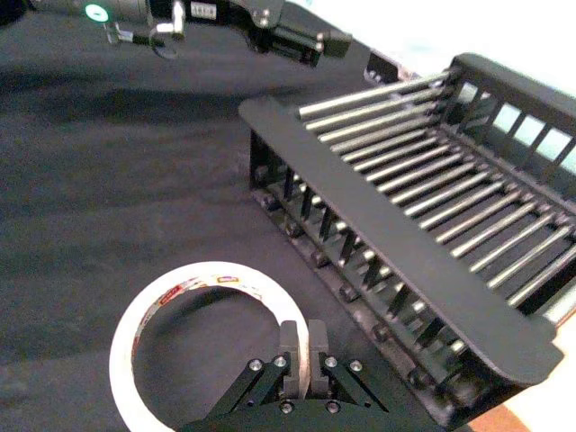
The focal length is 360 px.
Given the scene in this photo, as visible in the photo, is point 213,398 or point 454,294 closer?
point 454,294

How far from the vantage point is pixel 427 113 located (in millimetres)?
369

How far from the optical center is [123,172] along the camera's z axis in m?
0.311

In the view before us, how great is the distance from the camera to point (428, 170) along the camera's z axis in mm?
329

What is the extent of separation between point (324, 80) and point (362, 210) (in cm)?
35.6

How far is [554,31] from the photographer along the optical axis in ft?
1.177

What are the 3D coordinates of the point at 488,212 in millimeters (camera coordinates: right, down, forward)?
(169, -7, 300)

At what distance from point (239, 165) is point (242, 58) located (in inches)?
10.07

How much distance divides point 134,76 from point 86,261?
0.956 feet

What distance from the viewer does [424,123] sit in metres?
0.371

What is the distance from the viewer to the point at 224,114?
0.393 meters

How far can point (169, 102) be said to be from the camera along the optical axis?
403 millimetres

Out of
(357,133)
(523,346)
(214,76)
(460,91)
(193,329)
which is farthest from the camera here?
(214,76)

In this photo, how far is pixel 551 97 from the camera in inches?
11.69

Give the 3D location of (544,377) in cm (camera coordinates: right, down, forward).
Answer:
(8.9, 5.5, 12.2)

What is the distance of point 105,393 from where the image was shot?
185 mm

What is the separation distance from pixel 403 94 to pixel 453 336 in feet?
0.700

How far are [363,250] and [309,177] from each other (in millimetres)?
95

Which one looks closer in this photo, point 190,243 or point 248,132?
point 190,243

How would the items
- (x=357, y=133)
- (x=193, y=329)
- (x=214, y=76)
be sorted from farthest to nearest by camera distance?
(x=214, y=76)
(x=357, y=133)
(x=193, y=329)

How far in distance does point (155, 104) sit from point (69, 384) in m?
0.304

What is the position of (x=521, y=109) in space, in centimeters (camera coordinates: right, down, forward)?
(20.5, -9.9, 31.1)

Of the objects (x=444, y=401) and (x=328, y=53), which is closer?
(x=444, y=401)
